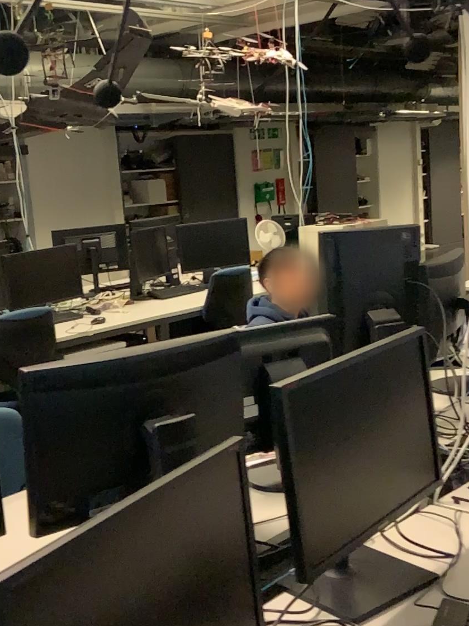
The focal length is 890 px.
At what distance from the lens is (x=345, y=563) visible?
6.12 feet

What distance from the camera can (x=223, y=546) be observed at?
4.80 ft

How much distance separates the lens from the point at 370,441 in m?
1.79

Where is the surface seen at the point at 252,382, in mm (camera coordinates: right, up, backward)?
(49, -186, -2381)

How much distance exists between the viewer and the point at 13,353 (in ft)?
14.9

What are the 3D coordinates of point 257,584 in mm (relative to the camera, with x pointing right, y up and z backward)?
(40, -478, -1580)

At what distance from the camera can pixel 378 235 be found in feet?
9.28

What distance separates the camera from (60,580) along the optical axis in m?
1.12

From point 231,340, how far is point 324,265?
0.61 meters

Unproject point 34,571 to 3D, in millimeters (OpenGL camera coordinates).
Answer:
(-242, -313, -1084)

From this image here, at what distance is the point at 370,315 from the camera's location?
9.05ft

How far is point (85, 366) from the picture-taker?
1852 mm

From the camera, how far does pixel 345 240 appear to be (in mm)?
2760
